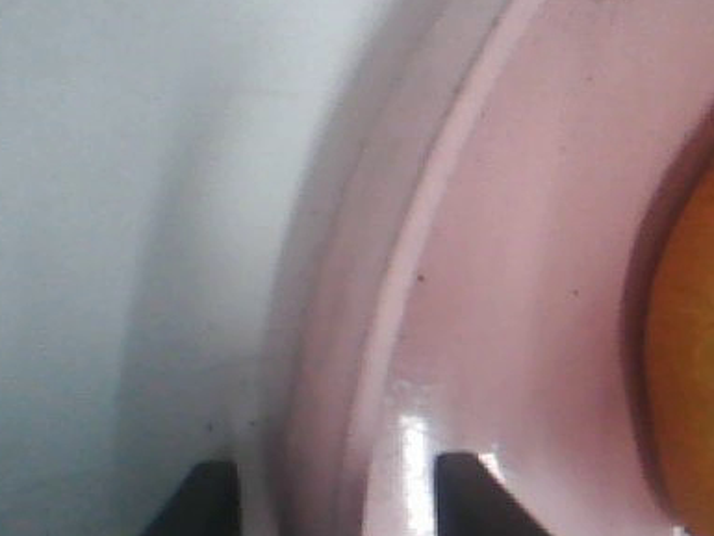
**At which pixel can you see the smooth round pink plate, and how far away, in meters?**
(514, 280), 0.14 meters

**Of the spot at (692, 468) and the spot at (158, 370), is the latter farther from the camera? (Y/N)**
N

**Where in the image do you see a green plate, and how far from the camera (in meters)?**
I can't spot any green plate.

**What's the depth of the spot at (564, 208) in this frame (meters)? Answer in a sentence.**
It's roughly 0.15 meters from the lens.

